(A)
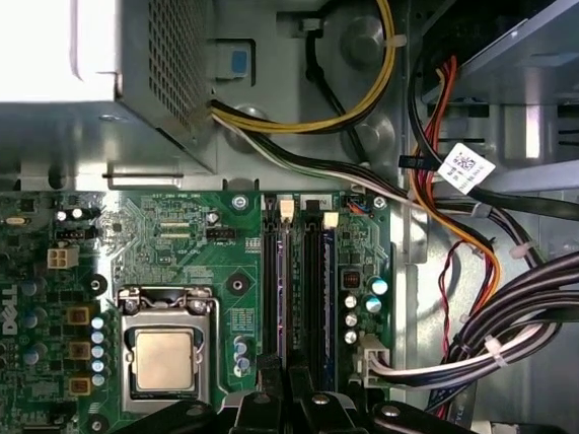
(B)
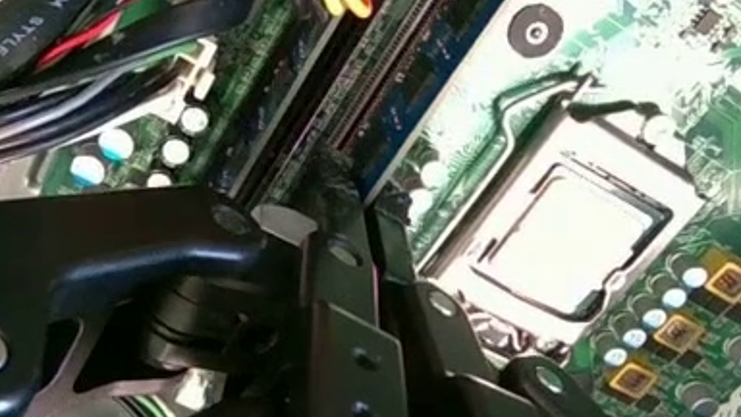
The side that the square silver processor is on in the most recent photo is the right.
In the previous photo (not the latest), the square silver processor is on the left.
